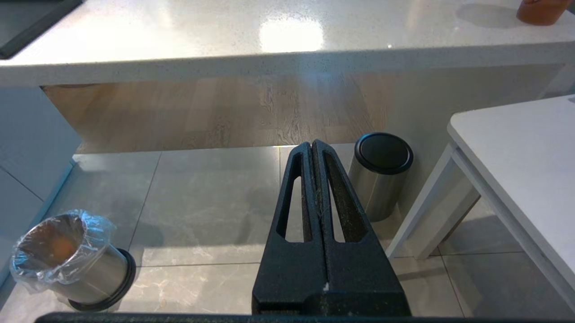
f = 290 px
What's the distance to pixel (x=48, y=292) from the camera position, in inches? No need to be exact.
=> About 39in
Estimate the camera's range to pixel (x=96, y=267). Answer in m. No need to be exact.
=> About 0.86m
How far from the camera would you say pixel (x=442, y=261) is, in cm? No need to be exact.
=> About 104cm
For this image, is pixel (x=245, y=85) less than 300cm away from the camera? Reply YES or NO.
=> YES
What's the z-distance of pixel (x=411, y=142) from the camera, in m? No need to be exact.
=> About 1.04m
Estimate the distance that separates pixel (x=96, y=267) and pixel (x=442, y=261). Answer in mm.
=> About 1160mm
